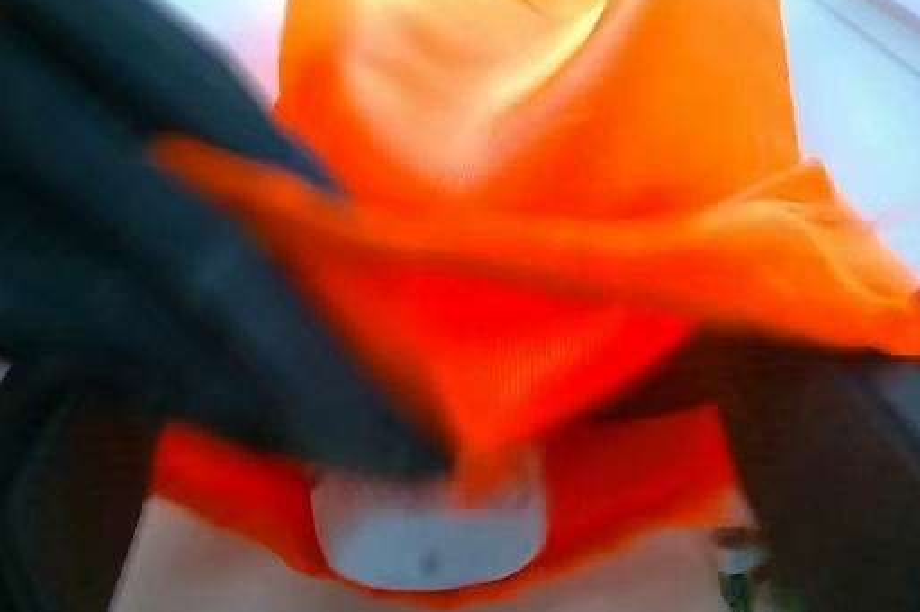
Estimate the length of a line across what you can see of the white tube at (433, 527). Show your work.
Real size ≈ 2.9 cm
Opposite edges: (317, 539), (546, 517)
Size in pixels = √((546 - 317)² + (539 - 517)²) = 230 px
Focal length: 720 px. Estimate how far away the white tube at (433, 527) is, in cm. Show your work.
Depth = focal length · real size / size in pixels = 720 · 2.9 / 230 = 9.1 cm
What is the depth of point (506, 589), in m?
0.105
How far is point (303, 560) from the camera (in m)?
0.098
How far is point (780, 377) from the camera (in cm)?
7.0
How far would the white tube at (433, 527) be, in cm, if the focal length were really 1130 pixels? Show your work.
Depth = focal length · real size / size in pixels = 1130 · 2.9 / 230 = 14.2 cm
